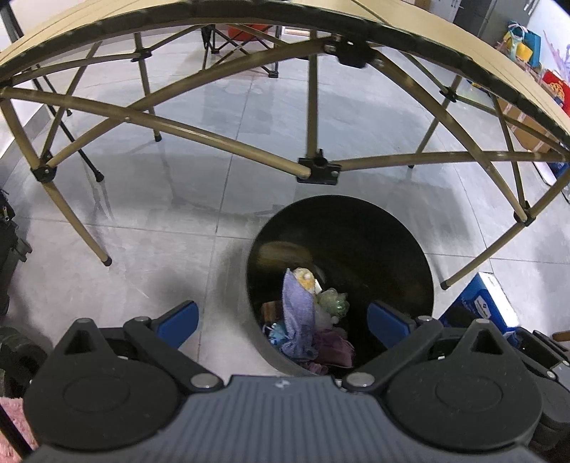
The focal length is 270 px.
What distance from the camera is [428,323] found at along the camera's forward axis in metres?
0.089

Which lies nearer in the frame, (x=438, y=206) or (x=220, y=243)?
(x=220, y=243)

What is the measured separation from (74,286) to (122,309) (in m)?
0.155

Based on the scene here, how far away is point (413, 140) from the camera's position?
89.1 centimetres

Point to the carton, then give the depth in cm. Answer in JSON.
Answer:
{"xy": [479, 306], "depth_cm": 16.1}

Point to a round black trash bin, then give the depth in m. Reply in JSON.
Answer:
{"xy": [356, 220], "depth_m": 0.356}

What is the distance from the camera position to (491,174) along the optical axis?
249mm

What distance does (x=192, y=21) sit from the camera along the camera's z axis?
102mm

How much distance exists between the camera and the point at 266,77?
994 millimetres

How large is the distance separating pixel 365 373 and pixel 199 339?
473 millimetres

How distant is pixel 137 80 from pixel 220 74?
1.124 m

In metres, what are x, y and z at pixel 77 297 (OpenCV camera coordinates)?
(-0.472, 0.134, 0.461)

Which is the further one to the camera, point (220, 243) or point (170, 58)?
point (170, 58)

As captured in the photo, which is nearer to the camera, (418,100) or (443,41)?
(443,41)

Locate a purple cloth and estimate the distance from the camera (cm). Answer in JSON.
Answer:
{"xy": [298, 306], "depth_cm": 41.6}

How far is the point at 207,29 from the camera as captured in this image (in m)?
0.849

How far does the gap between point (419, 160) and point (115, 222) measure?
2.141 feet

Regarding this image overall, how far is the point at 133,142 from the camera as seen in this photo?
71.2 centimetres

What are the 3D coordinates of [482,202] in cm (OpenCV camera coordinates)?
(73.5, -13.5, 78.4)

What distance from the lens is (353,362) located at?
0.348m
